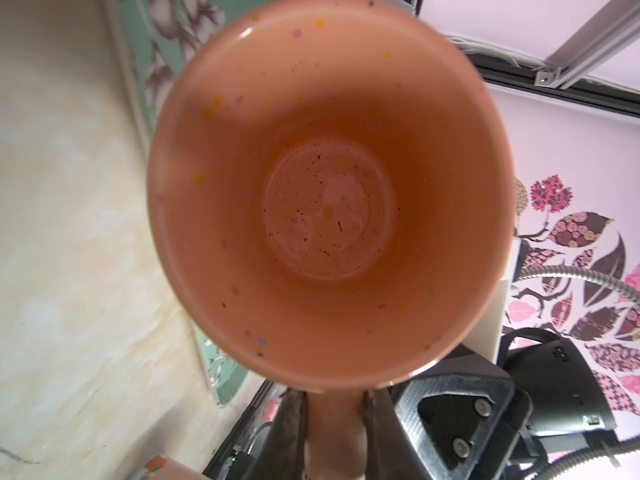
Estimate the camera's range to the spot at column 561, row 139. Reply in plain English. The depth of the spot at column 561, row 139 is 56.9 centimetres.
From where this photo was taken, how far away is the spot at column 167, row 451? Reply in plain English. The photo places the spot at column 167, row 451 at a depth of 25.9 centimetres.
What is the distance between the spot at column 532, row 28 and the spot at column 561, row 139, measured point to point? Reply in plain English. The distance of the spot at column 532, row 28 from the spot at column 561, row 139 is about 23.4 centimetres.
